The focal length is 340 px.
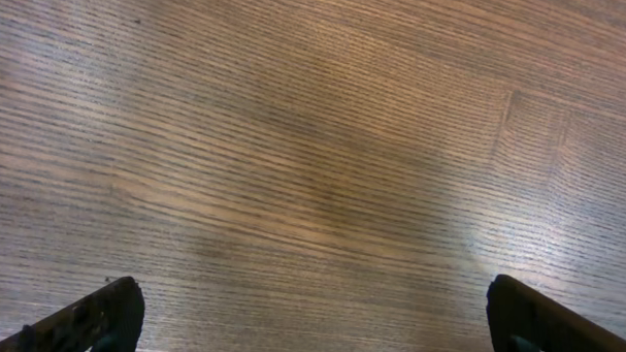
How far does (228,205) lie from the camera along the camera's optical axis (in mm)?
143

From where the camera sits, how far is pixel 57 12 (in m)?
0.129

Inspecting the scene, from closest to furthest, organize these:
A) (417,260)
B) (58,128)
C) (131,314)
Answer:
(131,314) < (58,128) < (417,260)

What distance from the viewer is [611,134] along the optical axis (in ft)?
0.573

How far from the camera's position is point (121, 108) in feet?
0.441

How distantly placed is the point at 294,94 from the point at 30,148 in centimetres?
10.5

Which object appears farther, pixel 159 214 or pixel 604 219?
pixel 604 219

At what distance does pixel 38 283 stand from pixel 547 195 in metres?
0.234

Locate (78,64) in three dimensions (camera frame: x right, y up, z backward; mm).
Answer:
(-92, 44, -131)

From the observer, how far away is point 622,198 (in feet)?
0.583

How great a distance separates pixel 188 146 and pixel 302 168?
4.9 centimetres

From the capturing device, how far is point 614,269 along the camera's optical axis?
0.587 feet

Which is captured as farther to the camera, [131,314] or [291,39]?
[291,39]

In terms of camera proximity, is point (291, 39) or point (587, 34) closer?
point (291, 39)

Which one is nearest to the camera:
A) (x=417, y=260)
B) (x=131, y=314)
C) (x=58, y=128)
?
(x=131, y=314)

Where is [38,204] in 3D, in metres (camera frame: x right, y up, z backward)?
(-0.107, -0.011, -0.131)

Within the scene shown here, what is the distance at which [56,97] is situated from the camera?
0.428 ft

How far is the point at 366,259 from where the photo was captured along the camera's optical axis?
6.09 inches

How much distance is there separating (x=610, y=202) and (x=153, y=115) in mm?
232

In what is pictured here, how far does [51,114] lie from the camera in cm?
13.0

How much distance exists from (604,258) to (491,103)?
0.109 m

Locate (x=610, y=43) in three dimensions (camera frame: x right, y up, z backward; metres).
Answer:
(0.156, 0.069, -0.172)

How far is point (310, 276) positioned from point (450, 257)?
69 mm
